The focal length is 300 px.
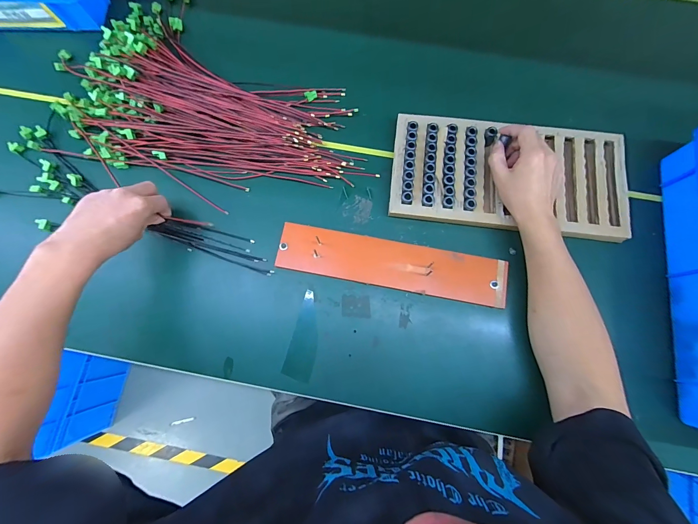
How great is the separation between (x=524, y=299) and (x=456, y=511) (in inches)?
11.27

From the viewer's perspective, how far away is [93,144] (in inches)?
18.89

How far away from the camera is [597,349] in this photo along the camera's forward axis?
36.7 centimetres

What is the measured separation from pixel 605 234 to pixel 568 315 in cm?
15.6

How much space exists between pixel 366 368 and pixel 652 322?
0.422 metres

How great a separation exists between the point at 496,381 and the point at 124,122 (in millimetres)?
698

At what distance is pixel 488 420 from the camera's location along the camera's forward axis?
0.403 m

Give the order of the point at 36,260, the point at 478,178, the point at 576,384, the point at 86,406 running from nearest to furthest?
the point at 36,260 < the point at 576,384 < the point at 478,178 < the point at 86,406

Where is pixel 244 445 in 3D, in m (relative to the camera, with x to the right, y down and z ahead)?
(-0.358, 0.629, 1.036)

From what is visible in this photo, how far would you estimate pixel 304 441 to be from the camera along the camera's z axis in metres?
0.374

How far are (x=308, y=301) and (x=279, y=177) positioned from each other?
8.10 inches

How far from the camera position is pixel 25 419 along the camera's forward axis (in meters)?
0.283

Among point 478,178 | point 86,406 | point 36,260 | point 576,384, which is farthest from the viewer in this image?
point 86,406

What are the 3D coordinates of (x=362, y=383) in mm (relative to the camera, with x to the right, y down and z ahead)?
(19, 173, 427)

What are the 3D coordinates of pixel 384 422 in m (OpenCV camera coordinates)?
(0.049, 0.220, 0.412)

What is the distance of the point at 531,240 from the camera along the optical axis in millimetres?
412

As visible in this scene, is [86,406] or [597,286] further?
[86,406]

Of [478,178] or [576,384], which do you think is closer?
[576,384]

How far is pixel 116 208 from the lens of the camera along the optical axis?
1.227ft

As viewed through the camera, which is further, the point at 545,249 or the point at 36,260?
the point at 545,249

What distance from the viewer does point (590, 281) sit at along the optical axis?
1.577 feet

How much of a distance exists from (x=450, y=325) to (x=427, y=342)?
4.3 centimetres

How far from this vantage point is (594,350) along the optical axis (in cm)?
36.7
